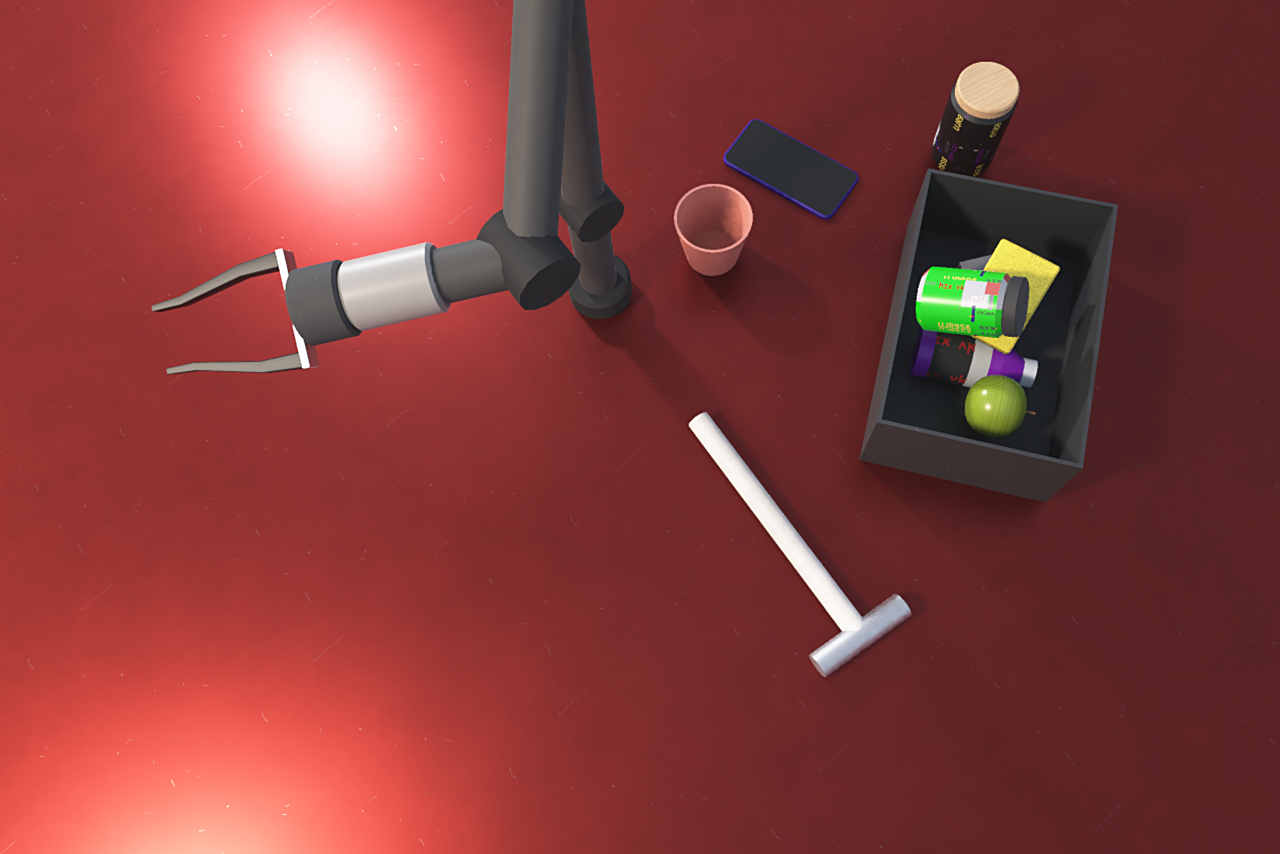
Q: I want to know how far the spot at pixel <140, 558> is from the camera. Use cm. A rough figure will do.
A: Maybe 118 centimeters.
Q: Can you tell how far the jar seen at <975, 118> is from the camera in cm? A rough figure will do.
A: It's roughly 118 centimeters from the lens.
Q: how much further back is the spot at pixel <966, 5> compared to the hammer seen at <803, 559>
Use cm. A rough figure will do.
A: 26 centimeters more distance.
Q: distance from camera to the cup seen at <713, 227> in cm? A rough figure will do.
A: About 127 centimeters from the camera.
